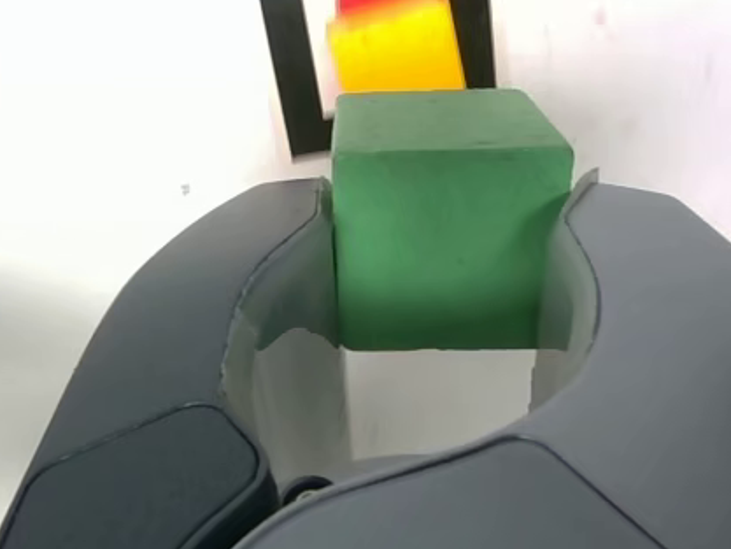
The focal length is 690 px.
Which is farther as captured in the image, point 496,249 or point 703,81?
point 703,81

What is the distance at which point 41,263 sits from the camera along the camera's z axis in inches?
12.97

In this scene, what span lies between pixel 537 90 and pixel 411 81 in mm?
111

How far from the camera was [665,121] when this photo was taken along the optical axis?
32.4 centimetres

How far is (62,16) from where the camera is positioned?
0.279m

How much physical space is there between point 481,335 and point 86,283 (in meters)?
0.273

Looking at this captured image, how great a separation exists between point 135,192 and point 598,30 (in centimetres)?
22.2

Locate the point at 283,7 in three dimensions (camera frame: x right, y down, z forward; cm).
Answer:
(-3.5, -11.4, 28.6)

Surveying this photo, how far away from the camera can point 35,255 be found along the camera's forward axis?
1.073ft

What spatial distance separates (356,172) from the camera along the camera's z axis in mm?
107

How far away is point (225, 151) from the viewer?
1.023ft

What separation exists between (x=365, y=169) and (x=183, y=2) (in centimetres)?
21.4

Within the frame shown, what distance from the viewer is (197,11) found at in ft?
0.928

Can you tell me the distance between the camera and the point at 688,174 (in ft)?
1.106

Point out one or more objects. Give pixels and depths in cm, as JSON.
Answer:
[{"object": "yellow cube", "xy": [395, 46], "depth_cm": 21.9}]

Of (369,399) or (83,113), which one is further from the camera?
(369,399)

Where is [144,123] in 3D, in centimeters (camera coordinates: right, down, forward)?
(-10.0, -6.8, 30.2)

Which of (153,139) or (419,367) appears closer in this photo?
(153,139)
